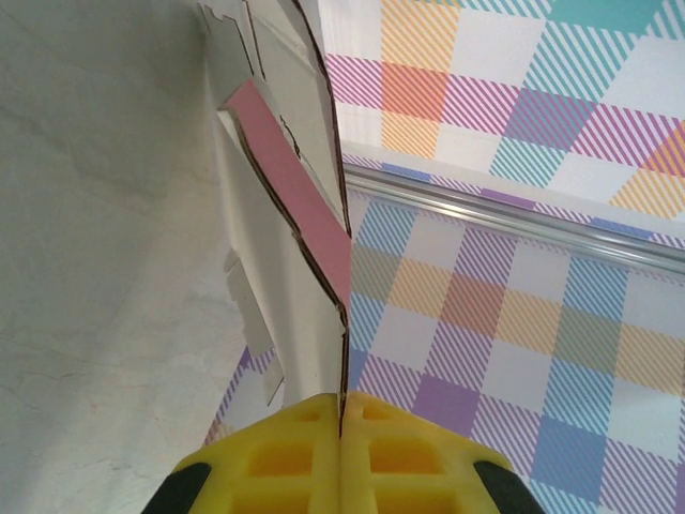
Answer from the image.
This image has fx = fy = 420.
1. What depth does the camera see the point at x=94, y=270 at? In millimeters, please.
290
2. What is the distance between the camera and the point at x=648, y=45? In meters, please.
0.411
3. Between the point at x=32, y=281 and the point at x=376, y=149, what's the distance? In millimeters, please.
564
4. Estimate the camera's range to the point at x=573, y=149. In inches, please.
22.0
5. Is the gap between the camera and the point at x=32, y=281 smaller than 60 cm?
yes
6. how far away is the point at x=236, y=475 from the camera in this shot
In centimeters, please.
6.1
